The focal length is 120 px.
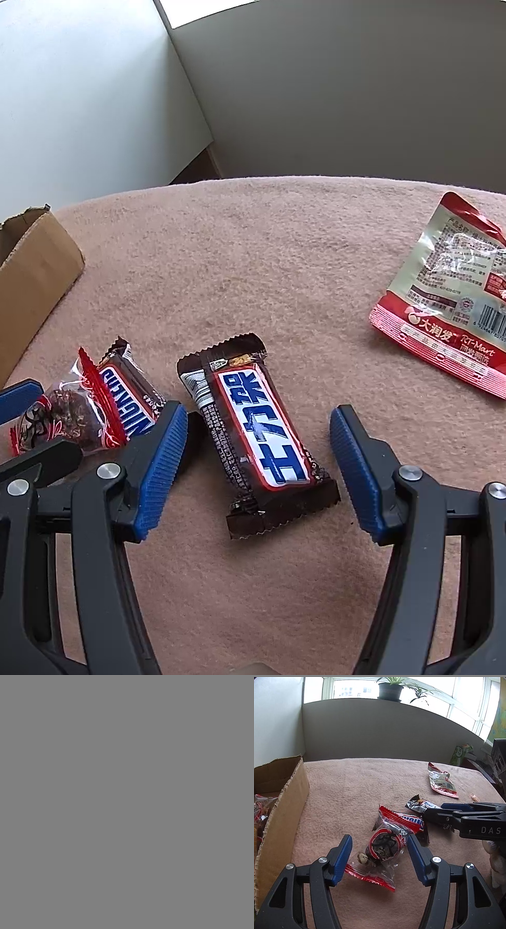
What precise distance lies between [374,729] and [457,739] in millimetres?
675

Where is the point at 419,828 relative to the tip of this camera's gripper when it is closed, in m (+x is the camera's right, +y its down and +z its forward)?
(0.047, -0.007, 0.006)

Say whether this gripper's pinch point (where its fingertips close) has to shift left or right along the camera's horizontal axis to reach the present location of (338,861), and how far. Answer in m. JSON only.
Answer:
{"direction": "left", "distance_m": 0.029}

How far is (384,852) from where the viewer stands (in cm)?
10.5

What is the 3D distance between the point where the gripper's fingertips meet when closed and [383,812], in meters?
0.028

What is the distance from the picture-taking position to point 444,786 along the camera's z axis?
24.3cm

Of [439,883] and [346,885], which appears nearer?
[439,883]

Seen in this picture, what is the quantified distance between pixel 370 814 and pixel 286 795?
11.5cm

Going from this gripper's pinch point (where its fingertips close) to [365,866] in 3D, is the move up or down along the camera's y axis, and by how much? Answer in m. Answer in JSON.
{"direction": "down", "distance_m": 0.023}

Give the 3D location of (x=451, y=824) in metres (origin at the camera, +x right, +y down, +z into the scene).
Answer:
(0.081, 0.024, 0.117)

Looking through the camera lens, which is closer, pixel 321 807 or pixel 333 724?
pixel 321 807

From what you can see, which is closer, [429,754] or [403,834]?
[403,834]

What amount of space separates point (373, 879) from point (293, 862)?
95 millimetres

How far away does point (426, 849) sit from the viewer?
88 mm

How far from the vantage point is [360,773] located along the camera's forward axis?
0.781 ft

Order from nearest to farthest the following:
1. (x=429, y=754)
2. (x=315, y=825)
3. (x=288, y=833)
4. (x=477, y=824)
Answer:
(x=477, y=824), (x=288, y=833), (x=315, y=825), (x=429, y=754)

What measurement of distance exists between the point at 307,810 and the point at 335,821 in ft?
0.173

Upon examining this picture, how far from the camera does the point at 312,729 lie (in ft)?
1.676

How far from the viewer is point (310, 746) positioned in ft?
1.906

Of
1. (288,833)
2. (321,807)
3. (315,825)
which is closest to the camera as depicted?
(288,833)

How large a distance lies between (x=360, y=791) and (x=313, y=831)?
0.103 m

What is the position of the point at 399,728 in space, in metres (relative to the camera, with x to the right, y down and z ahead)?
(0.122, -0.461, 0.625)

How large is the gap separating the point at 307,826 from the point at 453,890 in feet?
0.691

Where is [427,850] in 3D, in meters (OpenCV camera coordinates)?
(0.039, 0.039, 0.086)

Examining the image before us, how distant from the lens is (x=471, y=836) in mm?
83

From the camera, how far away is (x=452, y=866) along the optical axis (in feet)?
0.221

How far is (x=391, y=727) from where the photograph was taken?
0.614 meters
